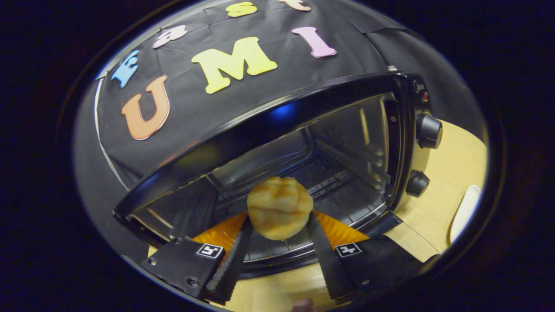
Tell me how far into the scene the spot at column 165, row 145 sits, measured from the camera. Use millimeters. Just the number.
469

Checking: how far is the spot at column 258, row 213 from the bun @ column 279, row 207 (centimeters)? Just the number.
2.2

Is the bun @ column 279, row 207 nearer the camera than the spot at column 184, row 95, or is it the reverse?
bun @ column 279, row 207

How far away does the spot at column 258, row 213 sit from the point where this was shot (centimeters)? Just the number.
12.0

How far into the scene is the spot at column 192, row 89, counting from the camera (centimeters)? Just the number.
47.3

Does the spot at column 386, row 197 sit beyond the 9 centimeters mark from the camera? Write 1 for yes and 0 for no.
1

